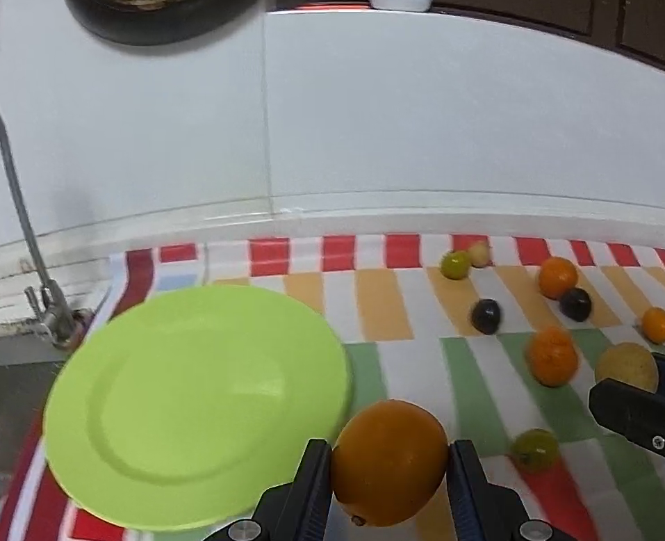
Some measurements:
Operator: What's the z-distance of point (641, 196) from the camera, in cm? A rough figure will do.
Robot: 45
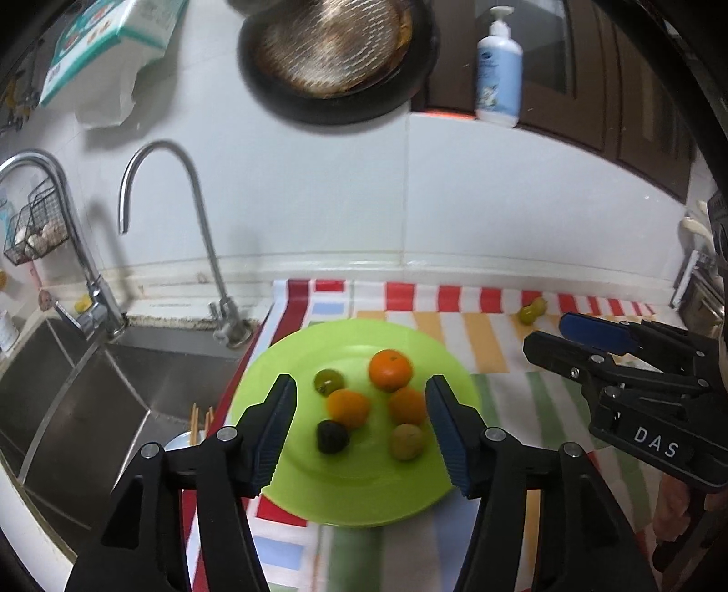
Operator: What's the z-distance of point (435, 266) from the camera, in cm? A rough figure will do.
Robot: 38
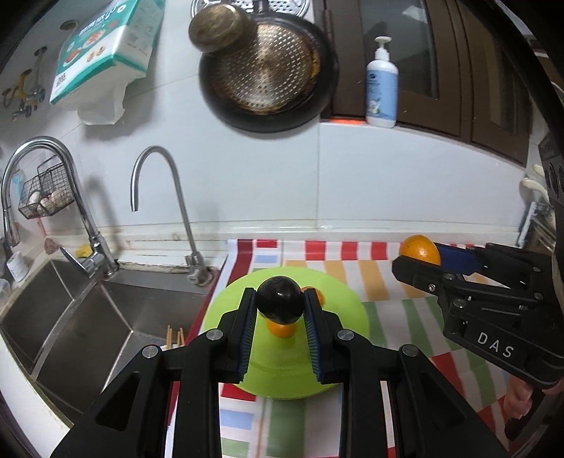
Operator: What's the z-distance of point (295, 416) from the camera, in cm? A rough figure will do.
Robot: 17
